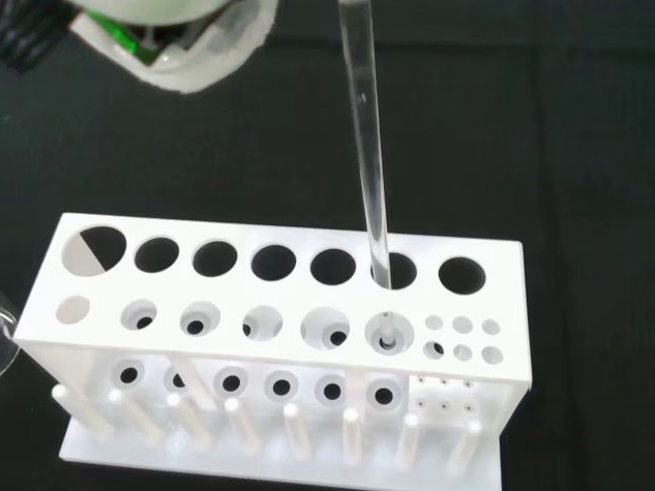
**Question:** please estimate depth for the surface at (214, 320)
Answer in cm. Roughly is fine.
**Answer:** It's roughly 31 centimetres from the lens.

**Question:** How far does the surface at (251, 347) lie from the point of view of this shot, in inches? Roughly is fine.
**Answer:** 11 inches from the camera.

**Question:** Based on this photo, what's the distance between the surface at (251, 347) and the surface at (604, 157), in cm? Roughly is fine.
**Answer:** Approximately 29 centimetres.

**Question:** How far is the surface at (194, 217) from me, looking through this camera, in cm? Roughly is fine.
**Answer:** Approximately 42 centimetres.

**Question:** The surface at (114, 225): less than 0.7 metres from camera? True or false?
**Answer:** true

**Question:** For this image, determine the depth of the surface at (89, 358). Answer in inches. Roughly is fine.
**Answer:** The depth is 14 inches.

